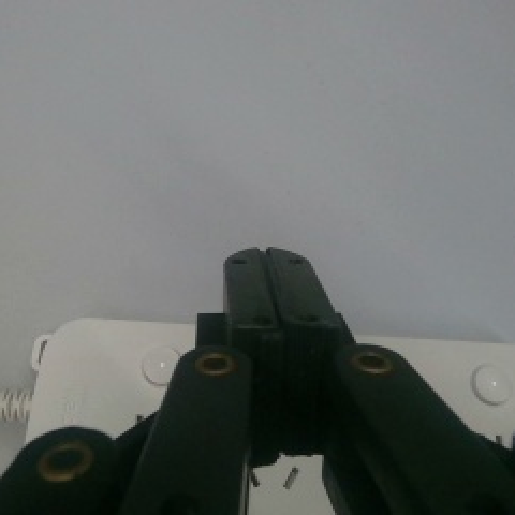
> If this photo were cut into a left photo and a right photo, which one, right or left, would the power strip mostly be missing from?
right
> Which way should the power strip be pushed to move it toward the middle of the photo, left or right?
right
